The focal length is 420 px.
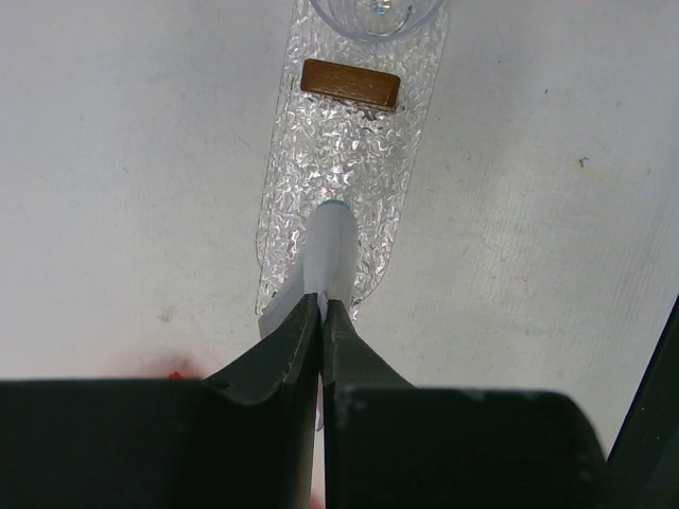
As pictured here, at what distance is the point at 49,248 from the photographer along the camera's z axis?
40.1 centimetres

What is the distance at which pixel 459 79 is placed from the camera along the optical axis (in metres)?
0.31

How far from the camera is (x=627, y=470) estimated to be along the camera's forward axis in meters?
0.39

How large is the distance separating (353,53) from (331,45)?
0.060 feet

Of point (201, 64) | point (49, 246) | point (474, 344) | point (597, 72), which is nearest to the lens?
point (597, 72)

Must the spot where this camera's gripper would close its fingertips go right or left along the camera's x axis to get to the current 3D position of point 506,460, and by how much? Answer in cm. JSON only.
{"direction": "right", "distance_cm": 1.7}

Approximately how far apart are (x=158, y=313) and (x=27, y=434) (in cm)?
40.7

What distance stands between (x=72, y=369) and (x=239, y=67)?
1.166 ft

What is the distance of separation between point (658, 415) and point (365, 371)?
0.42m

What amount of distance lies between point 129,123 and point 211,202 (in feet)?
0.31

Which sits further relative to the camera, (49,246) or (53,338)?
(53,338)

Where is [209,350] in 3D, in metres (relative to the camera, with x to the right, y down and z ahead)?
(-0.126, 0.090, 0.411)

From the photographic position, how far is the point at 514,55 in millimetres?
304

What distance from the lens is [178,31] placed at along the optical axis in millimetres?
330

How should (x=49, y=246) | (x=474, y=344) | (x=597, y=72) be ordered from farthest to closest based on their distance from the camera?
(x=49, y=246) → (x=474, y=344) → (x=597, y=72)

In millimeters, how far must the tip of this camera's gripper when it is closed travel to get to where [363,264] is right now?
215

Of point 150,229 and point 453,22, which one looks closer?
point 453,22

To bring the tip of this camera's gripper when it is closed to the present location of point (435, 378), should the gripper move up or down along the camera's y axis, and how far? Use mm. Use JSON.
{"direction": "down", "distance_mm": 94}

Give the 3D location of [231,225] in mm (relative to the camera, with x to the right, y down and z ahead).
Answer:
(-94, -30, 371)

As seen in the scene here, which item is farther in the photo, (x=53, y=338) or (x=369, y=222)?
(x=53, y=338)

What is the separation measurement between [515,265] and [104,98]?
37.6 cm

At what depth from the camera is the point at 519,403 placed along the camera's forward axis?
32 millimetres

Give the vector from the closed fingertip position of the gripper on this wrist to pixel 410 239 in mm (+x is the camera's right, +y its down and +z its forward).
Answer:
(66, -34, 204)

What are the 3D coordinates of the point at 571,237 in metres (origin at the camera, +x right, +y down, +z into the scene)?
(0.190, -0.018, 0.336)

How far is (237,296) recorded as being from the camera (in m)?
0.39

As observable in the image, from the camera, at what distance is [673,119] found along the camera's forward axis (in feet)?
0.99

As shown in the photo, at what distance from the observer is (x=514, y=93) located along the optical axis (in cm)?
31.1
